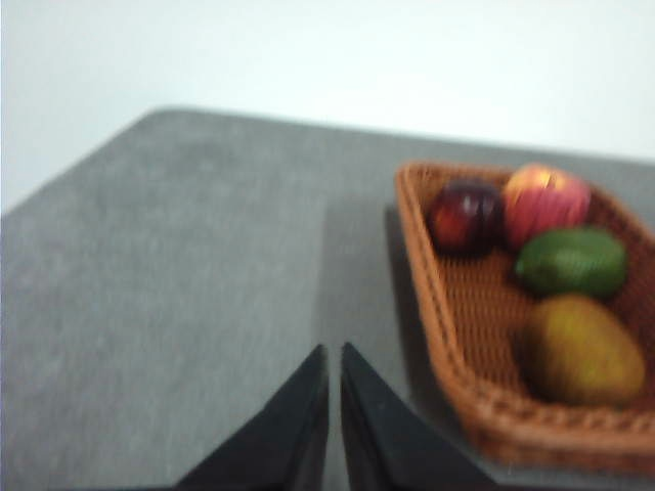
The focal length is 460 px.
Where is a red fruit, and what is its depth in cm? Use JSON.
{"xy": [544, 204], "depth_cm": 36.5}
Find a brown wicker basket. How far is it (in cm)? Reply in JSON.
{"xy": [465, 337], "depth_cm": 30.7}
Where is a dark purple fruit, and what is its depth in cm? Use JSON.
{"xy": [465, 216], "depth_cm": 36.3}
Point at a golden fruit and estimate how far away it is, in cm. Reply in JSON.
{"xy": [580, 350], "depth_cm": 24.4}
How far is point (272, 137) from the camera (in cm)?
63.9
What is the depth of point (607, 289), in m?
0.333
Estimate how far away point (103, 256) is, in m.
0.353
